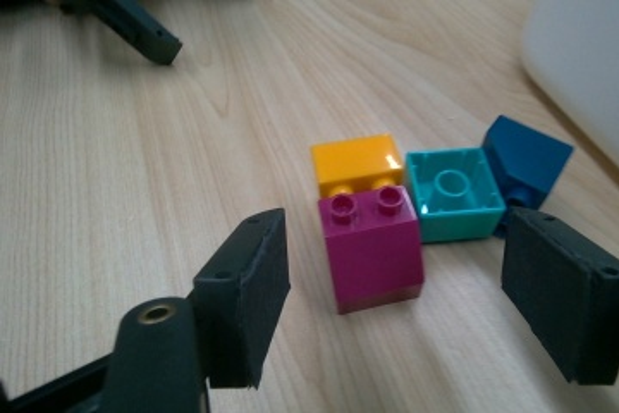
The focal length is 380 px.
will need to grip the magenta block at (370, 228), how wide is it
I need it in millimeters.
In reality, the magenta block at (370, 228) is 30 mm wide.

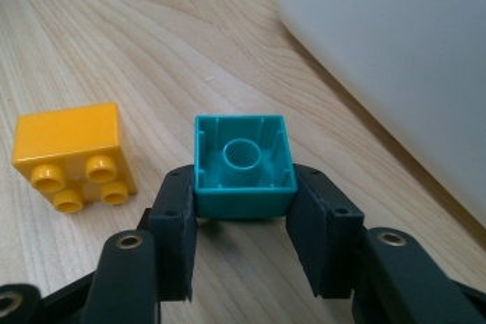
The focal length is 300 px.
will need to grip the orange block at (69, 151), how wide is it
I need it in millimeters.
In reality, the orange block at (69, 151) is 32 mm wide.

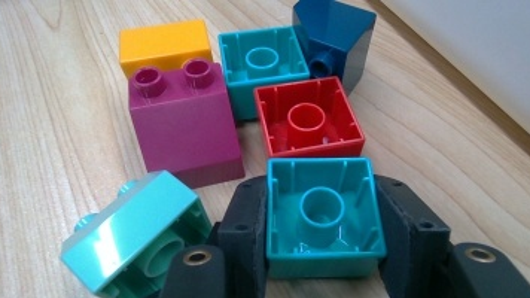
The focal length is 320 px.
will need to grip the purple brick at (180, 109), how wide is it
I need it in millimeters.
In reality, the purple brick at (180, 109) is 31 mm wide.

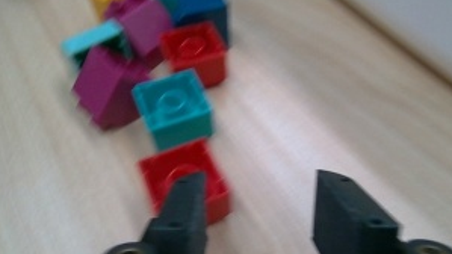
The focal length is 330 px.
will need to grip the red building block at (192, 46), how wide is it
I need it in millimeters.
In reality, the red building block at (192, 46) is 33 mm wide.

